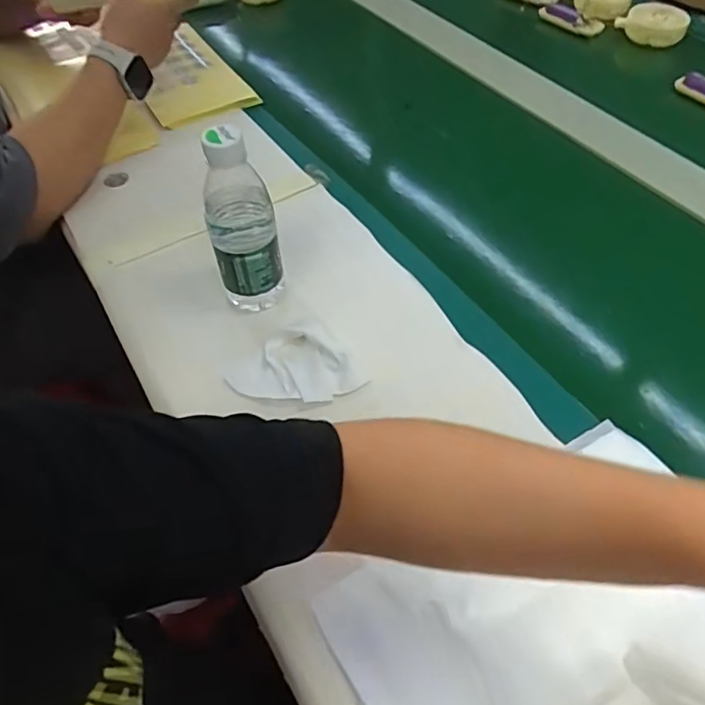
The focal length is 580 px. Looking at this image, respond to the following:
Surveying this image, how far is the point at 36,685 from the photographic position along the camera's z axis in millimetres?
332

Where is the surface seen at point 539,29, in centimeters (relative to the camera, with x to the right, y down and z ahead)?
(31.8, -54.9, 99.0)

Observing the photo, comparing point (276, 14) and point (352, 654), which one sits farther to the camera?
point (276, 14)

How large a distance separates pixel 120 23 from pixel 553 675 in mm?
869

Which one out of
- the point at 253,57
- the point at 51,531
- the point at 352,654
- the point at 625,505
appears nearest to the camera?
the point at 625,505

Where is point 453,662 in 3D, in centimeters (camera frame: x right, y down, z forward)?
(6.0, 18.6, 35.0)

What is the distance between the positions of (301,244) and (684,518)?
0.47m

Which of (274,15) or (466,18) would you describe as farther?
(466,18)

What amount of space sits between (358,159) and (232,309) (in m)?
1.35

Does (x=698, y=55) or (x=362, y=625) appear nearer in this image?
(x=362, y=625)

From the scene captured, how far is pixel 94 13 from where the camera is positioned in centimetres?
78.2

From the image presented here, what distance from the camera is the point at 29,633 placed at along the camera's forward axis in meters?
0.33

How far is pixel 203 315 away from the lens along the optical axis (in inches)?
22.72

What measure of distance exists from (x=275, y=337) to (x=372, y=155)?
1379 millimetres

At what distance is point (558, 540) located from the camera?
0.788ft

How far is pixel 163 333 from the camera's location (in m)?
0.59

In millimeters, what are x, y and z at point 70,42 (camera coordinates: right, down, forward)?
(-435, -478, 899)

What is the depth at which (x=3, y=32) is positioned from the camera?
2.871ft

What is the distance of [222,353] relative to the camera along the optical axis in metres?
0.60

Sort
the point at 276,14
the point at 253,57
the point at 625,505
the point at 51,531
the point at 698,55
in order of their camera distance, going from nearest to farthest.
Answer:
the point at 625,505 → the point at 51,531 → the point at 698,55 → the point at 276,14 → the point at 253,57

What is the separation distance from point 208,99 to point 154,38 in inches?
3.95

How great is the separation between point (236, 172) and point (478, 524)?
0.36m

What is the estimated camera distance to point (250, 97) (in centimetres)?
78.8
